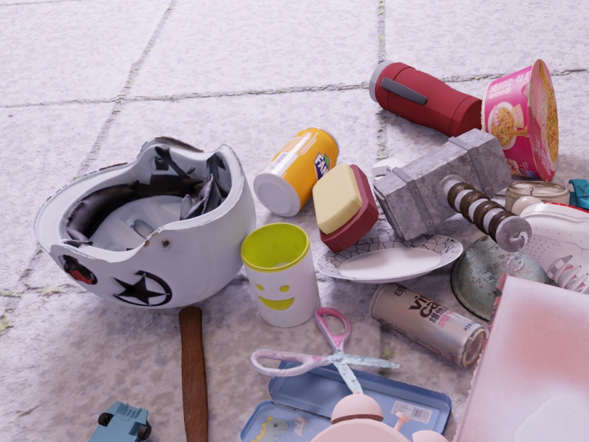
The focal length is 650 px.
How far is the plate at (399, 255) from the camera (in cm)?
83.6
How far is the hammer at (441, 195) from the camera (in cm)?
79.3
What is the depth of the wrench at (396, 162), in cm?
98.9
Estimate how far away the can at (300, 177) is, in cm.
98.2
